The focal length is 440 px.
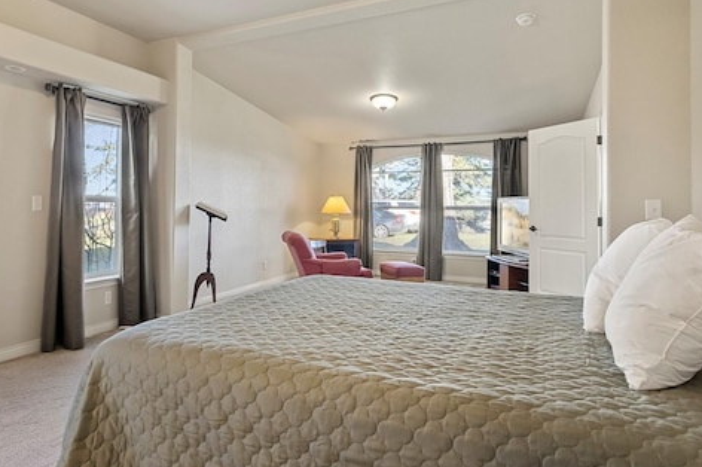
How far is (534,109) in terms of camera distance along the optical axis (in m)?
5.53

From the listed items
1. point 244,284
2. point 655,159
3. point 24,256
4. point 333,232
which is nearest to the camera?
point 655,159

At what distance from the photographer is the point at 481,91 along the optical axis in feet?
16.6

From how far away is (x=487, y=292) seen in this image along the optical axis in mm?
2274

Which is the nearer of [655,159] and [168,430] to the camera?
[168,430]

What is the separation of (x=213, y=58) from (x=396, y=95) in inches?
84.9

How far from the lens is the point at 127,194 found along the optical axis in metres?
3.79

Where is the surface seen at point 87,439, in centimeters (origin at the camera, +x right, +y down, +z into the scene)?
(-83, 65, 138)

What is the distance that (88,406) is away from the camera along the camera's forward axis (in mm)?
1380

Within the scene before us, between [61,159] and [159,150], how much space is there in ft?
3.05

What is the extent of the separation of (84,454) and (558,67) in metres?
4.78

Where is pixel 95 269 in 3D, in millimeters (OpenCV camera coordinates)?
(-2278, 321, 3798)

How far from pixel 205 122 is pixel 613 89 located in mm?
3835

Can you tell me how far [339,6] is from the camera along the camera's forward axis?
333 cm

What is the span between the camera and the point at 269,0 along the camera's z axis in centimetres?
321

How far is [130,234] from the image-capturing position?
151 inches

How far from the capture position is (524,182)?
635 centimetres

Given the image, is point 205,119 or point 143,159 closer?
point 143,159

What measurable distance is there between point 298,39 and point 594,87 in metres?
3.17

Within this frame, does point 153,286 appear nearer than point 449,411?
No

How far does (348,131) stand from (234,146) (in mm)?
2064

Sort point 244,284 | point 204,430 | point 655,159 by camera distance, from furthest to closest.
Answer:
1. point 244,284
2. point 655,159
3. point 204,430

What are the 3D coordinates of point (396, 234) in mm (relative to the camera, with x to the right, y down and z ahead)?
(714, -7, 7345)
